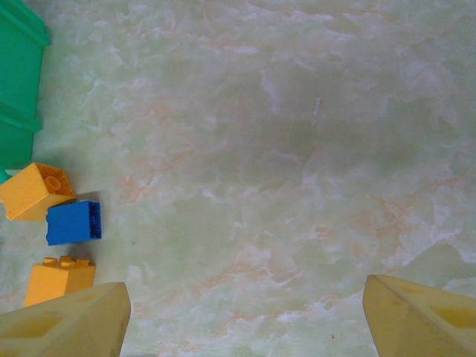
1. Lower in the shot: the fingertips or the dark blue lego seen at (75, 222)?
The fingertips
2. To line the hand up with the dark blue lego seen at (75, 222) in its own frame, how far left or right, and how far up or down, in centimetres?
13.5 cm left and 5.8 cm down
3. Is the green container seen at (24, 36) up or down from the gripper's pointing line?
Up
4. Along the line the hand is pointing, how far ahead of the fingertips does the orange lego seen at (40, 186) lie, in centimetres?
Approx. 13.4 cm
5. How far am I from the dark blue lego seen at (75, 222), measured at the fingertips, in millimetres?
Approx. 195 mm
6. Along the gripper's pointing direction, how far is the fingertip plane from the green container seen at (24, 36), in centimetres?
Approx. 22.4 cm
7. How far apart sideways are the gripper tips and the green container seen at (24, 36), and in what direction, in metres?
0.200 m left
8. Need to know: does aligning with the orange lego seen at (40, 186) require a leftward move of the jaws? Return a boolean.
True
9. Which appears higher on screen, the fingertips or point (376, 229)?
Point (376, 229)
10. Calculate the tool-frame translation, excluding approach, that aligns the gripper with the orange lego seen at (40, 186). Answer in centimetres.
15.9 cm left and 2.8 cm down
